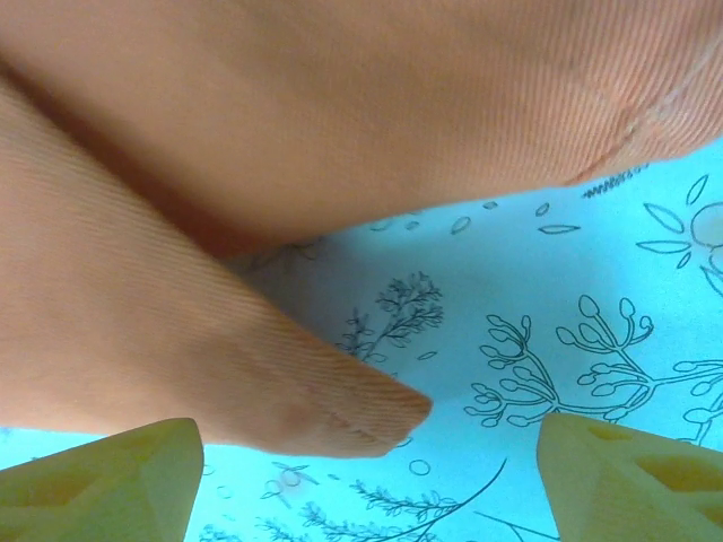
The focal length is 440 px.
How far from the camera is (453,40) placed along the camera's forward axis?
0.083m

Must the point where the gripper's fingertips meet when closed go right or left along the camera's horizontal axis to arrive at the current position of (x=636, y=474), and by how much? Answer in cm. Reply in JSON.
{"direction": "right", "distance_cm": 3.9}

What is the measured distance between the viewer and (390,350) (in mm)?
130

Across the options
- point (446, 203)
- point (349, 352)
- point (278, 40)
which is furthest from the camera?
point (349, 352)

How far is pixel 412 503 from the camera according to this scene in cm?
14.0

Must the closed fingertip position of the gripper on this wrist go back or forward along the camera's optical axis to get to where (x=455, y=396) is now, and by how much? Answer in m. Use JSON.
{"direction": "forward", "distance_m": 0.034}

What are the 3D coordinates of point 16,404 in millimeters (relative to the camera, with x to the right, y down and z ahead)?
(-100, 38, 125)

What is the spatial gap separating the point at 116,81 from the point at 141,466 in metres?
0.077

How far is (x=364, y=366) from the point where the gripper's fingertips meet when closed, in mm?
17

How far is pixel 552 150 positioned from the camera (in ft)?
0.298

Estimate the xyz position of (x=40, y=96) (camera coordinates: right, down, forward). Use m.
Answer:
(-0.071, -0.038, 0.095)

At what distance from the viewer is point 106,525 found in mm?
61

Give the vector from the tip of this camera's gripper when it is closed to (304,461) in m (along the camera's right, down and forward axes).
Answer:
(-0.022, 0.030, 0.057)

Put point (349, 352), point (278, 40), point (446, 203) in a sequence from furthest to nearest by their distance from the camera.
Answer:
1. point (349, 352)
2. point (446, 203)
3. point (278, 40)

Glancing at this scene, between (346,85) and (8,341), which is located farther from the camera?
(8,341)

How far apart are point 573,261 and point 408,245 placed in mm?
42

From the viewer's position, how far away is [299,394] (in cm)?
10.4

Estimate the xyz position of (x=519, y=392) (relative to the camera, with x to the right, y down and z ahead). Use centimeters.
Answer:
(4.2, 3.4, 12.1)

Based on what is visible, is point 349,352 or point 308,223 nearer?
point 308,223

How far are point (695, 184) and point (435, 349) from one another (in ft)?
0.241

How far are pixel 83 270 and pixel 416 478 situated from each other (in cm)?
11.0

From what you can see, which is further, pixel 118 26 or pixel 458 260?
pixel 458 260

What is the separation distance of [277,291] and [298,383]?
4.1cm

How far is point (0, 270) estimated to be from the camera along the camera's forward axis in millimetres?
104

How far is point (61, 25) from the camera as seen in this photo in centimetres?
8.8

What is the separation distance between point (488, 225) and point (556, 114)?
0.111 feet

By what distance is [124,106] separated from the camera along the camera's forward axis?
0.094 m
